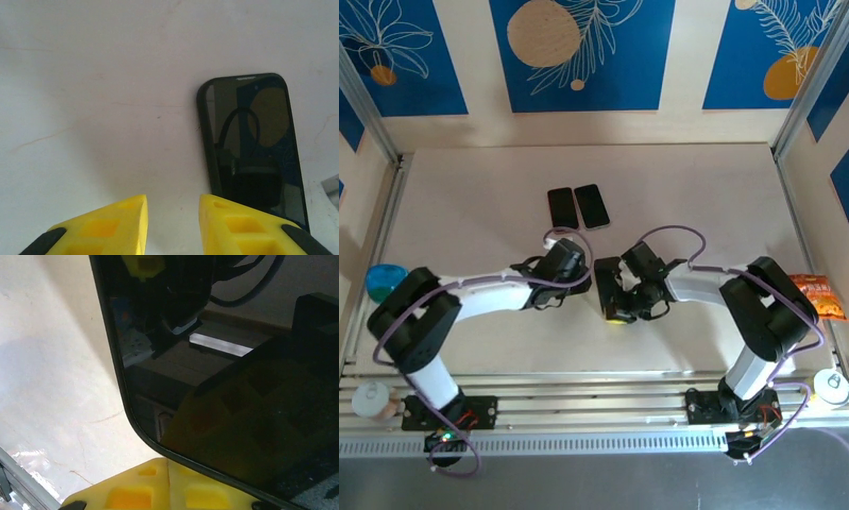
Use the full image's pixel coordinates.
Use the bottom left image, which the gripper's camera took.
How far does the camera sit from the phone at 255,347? roughly 59 mm
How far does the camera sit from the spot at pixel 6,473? roughly 311 mm
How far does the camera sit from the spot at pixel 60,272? roughly 86 mm
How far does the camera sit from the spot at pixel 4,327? roughly 134 mm
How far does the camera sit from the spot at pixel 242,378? roughly 65 mm
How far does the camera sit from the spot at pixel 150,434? roughly 92 mm
